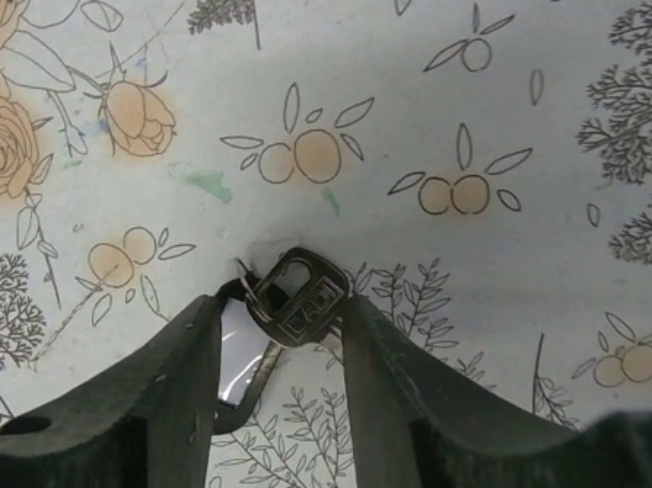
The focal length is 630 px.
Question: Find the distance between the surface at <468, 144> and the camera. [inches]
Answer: about 5.8 inches

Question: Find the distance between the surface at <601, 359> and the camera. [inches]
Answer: about 6.3 inches

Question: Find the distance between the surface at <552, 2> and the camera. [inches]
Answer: about 5.4 inches

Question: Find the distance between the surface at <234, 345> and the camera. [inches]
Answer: about 6.5 inches

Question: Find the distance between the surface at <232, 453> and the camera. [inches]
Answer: about 7.0 inches

